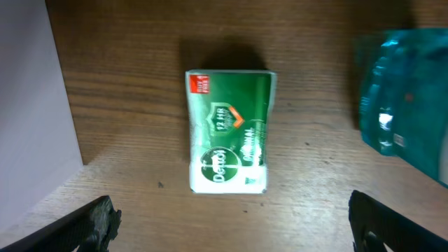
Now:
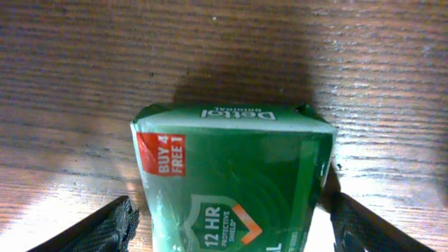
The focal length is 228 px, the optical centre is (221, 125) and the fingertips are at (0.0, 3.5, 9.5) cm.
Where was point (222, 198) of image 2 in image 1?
[224, 103]
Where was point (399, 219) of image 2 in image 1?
[328, 138]
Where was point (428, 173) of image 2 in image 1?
[340, 108]
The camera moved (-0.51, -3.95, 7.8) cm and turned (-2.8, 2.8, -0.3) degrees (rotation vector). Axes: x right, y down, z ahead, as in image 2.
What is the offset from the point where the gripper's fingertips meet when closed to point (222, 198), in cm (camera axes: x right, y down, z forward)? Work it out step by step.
Match in image 1: (224, 103)
Lens distortion: small
With the camera's turn undone = (224, 103) rotated by (2.8, -2.8, 0.3) degrees = (213, 92)
Disparity in y = 92 − 198 = -106 px
Pixels from centre = 92 − 125 = -33 px
Depth = (focal length × move down − pixels from centre × move ahead) ÷ disparity = (228 × (-3.95) − (-33) × 7.8) ÷ (-106) = (-900.6 − (-257.4)) ÷ (-106) = -643.2 ÷ (-106) = 6.1 cm
Right of the camera = (x − centre x) × depth ÷ focal length = (222 − 221) × 6.1 ÷ 228 = 0.0 cm
Down from the camera = (y − centre y) × depth ÷ focal length = (198 − 125) × 6.1 ÷ 228 = 2.0 cm
Offset = (right, down, depth) − fingertips = (0.0, 2.0, 6.1) − (0.0, 3.5, 9.5) = (0.0, -1.5, -3.4) cm
Is that point where the fingertips would close? no
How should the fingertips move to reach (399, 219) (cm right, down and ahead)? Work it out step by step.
Match in image 1: (328, 138)
Lens distortion: small
With the camera's turn undone = (328, 138) rotated by (2.8, -2.8, 0.3) degrees = (314, 127)
Disparity in y = 127 − 219 = -92 px
Pixels from centre = 127 − 125 = 2 px
Depth = (focal length × move down − pixels from centre × move ahead) ÷ disparity = (228 × (-3.95) − 2 × 7.8) ÷ (-92) = (-900.6 − 15.6) ÷ (-92) = -916.2 ÷ (-92) = 10.0 cm
Right of the camera = (x − centre x) × depth ÷ focal length = (399 − 221) × 10.0 ÷ 228 = 7.8 cm
Down from the camera = (y − centre y) × depth ÷ focal length = (219 − 125) × 10.0 ÷ 228 = 4.1 cm
Offset = (right, down, depth) − fingertips = (7.8, 4.1, 10.0) − (0.0, 3.5, 9.5) = (7.8, 0.6, 0.5) cm
Is that point where the fingertips would close? no
